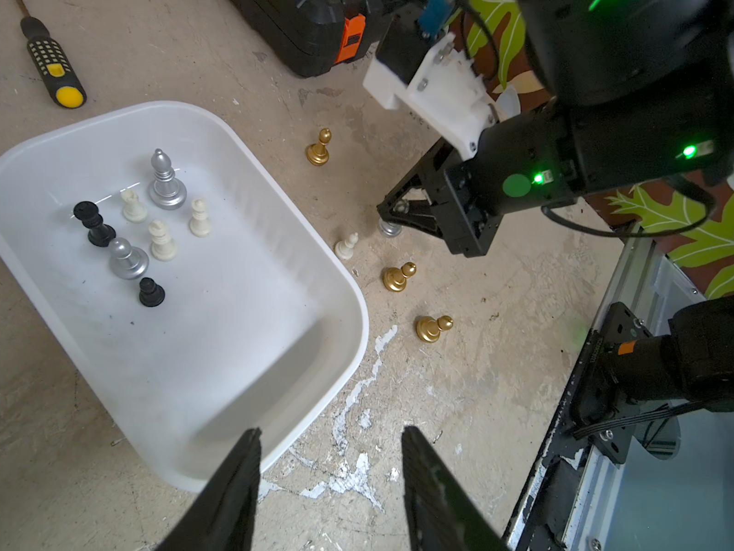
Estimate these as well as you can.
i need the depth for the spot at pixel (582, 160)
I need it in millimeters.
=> Roughly 174 millimeters.
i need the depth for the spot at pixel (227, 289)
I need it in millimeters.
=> Roughly 256 millimeters.
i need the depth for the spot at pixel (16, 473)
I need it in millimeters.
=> Roughly 167 millimeters.
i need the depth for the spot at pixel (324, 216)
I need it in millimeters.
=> Roughly 327 millimeters.
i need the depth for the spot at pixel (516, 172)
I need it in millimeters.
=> Roughly 196 millimeters.
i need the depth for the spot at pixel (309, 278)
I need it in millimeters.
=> Roughly 269 millimeters.
